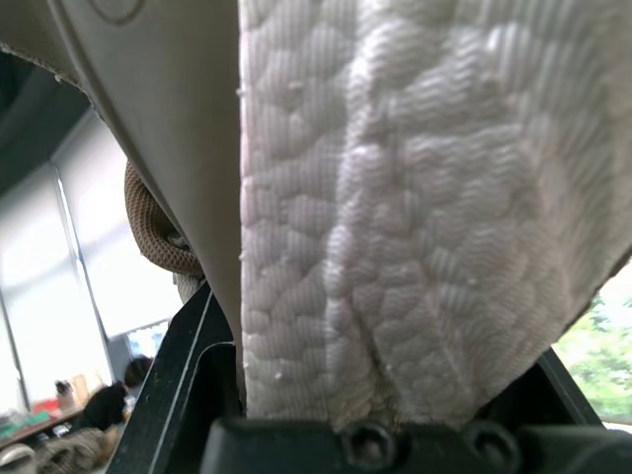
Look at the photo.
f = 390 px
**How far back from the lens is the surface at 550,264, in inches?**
Approx. 2.6 in.

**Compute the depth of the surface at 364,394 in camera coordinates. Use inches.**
Approx. 2.5 in.

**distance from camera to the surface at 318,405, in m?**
Approx. 0.063 m.

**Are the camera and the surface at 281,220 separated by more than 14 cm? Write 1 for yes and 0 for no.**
0

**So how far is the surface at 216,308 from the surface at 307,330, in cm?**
Approx. 2.0 cm.

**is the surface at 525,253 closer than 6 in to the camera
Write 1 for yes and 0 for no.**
1

